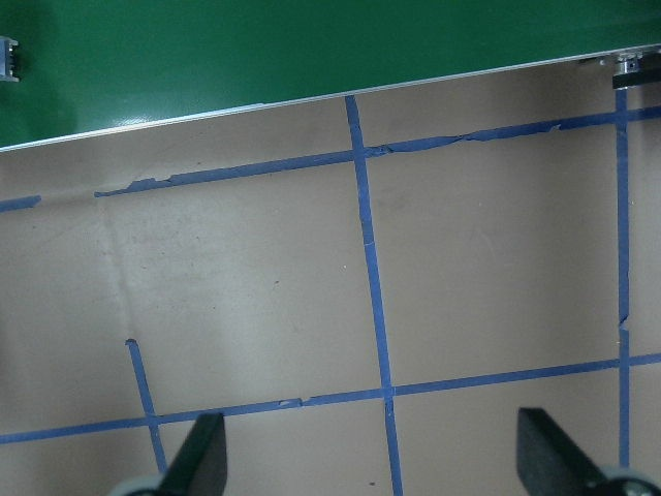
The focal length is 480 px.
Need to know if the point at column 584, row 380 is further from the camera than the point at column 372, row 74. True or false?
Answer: true
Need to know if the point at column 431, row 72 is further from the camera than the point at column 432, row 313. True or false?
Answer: false
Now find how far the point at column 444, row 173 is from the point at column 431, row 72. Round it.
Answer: 11 cm
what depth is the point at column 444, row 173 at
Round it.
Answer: 44 cm
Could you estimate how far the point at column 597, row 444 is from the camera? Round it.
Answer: 50 cm
